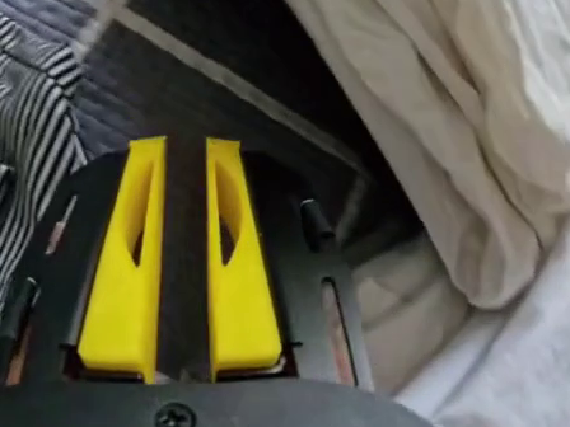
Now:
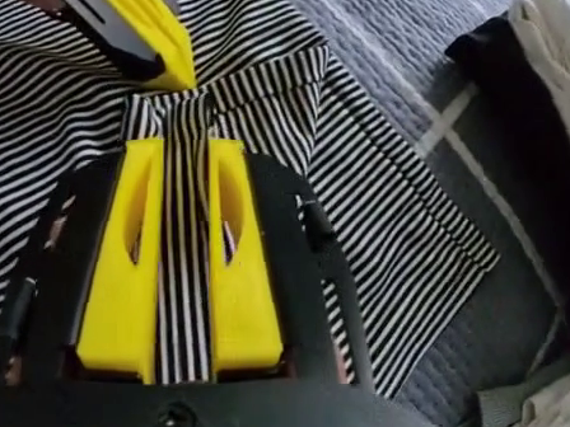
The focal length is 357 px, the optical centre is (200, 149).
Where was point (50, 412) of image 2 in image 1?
on the gripper
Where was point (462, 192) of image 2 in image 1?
[143, 74]
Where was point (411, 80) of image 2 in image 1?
out of view
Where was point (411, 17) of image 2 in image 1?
out of view
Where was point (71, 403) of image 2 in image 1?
on the gripper
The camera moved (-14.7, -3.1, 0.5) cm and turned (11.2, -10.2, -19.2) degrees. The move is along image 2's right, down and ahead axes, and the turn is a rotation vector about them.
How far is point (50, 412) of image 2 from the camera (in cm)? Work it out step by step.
In image 1: it moves with the camera, so can't triangulate
Depth: about 4.4 cm
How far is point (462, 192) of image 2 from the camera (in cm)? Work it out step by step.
In image 1: (143, 74)
Lens distortion: too large to triangulate
Depth: about 18.2 cm
